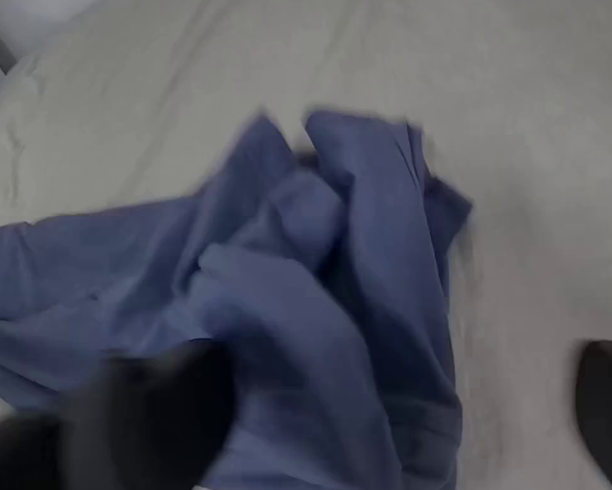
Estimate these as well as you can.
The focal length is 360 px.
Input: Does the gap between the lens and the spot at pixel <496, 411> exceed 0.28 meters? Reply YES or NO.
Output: NO
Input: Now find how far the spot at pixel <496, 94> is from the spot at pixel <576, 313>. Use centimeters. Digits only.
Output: 15.3
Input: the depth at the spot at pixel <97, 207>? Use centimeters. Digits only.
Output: 31.6
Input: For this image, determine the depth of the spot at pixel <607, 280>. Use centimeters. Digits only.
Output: 13.5
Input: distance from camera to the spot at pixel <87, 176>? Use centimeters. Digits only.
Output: 34.6
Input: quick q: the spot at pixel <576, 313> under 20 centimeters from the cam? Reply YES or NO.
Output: YES
